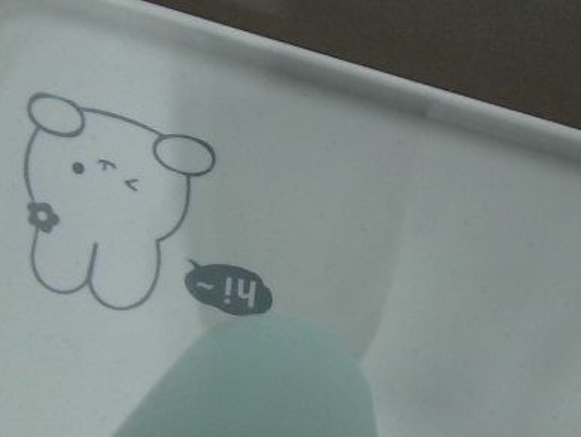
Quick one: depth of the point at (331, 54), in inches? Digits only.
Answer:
7.8
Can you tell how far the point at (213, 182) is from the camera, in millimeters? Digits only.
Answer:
210
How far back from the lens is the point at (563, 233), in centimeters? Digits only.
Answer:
19.5
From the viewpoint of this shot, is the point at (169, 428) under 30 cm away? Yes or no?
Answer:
yes
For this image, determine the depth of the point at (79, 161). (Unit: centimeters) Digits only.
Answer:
21.6
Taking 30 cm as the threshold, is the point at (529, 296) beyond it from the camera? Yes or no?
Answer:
no
